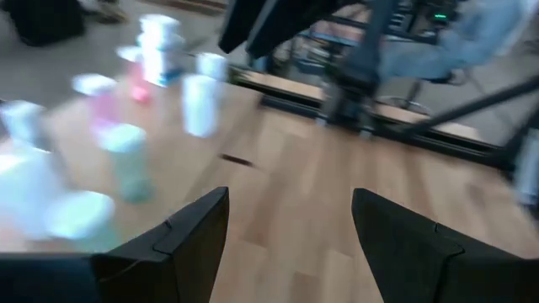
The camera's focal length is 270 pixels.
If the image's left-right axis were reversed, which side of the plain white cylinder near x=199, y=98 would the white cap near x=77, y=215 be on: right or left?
Right

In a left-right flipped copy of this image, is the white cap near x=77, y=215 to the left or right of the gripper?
Right

